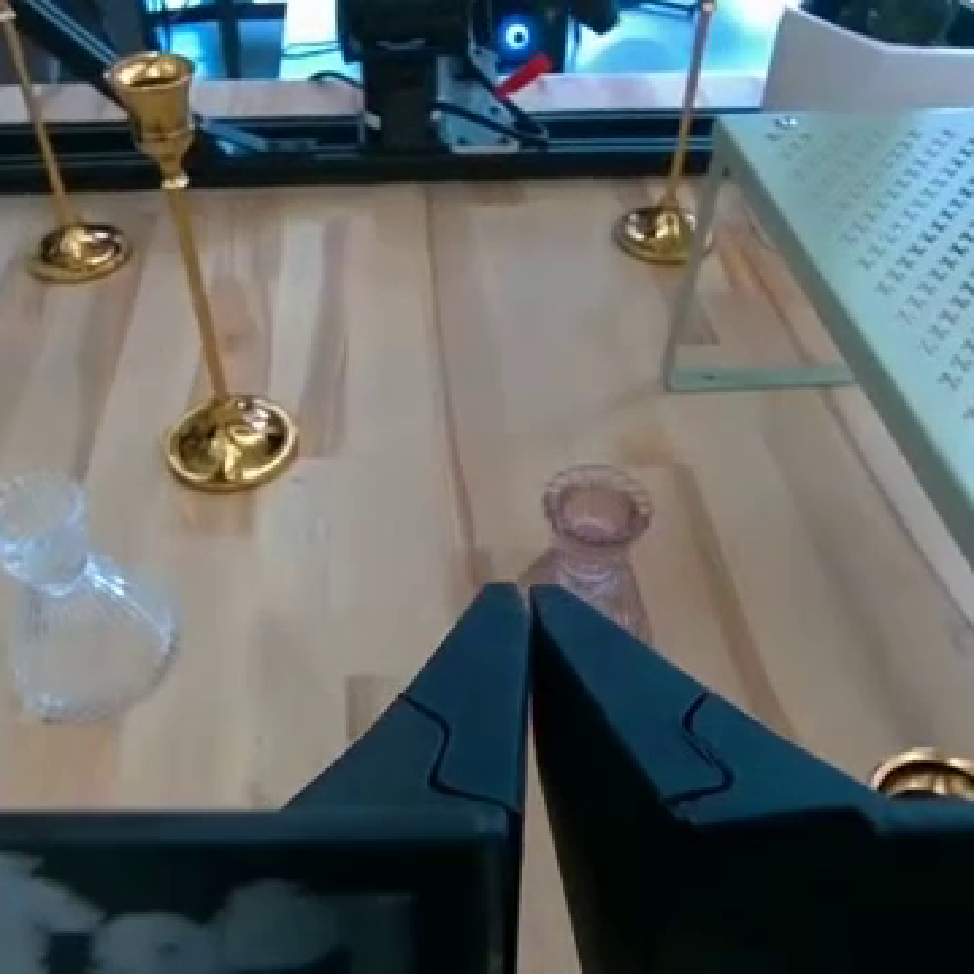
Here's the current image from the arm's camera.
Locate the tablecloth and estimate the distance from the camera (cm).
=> I can't tell, because I don't see any tablecloth.
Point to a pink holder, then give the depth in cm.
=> (596,528), 30.9 centimeters
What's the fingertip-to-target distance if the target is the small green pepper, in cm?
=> I don't see any small green pepper in this image.
